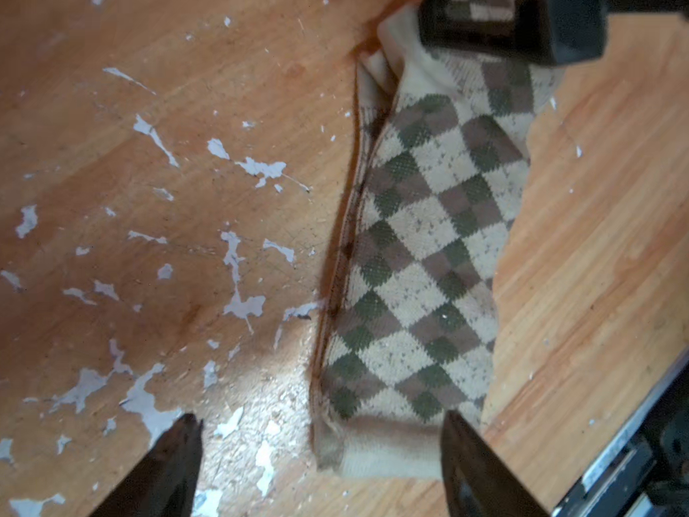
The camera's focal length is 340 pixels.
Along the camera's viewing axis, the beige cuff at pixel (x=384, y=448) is 0.15 meters out.
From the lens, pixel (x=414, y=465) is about 0.15 meters away.
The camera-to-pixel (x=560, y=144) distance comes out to 0.20 meters.
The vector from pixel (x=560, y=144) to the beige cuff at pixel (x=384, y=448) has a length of 0.18 meters.
